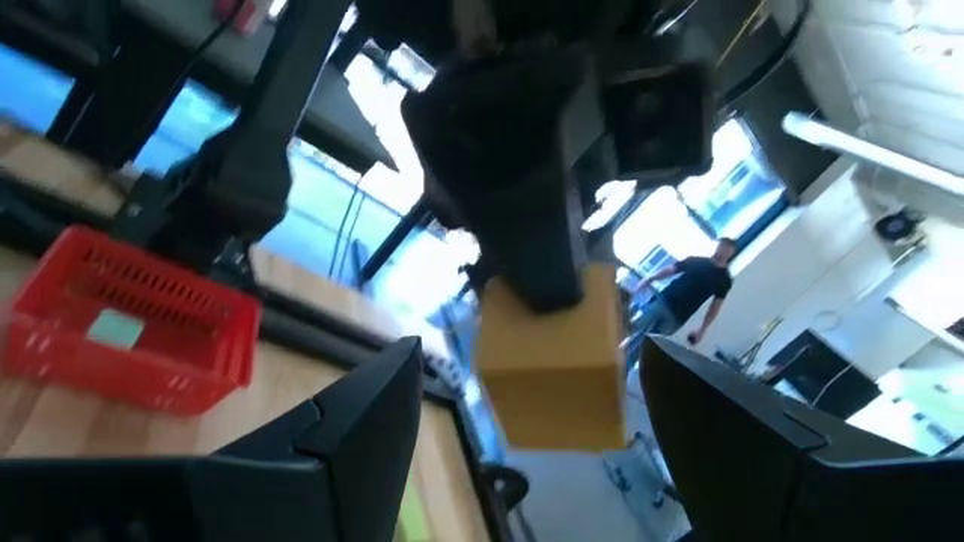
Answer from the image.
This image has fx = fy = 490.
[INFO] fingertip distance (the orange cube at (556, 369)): 11 mm
